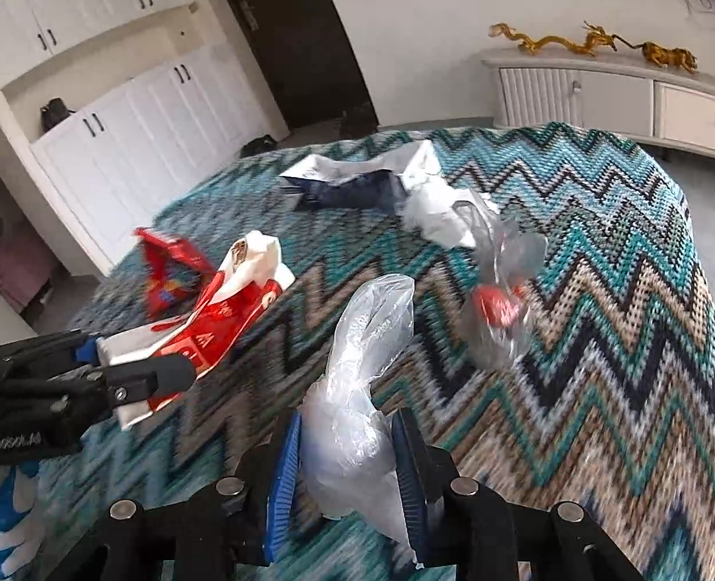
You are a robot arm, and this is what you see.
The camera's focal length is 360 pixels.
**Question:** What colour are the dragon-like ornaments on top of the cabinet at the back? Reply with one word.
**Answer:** Gold

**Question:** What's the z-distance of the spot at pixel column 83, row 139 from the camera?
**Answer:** 51.8 in

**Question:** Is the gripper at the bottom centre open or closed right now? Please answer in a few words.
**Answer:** Closed on a plastic bag

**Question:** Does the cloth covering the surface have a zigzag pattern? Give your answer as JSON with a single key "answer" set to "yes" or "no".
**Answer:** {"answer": "yes"}

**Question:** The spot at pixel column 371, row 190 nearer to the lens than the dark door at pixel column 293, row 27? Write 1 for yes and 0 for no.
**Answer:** 1

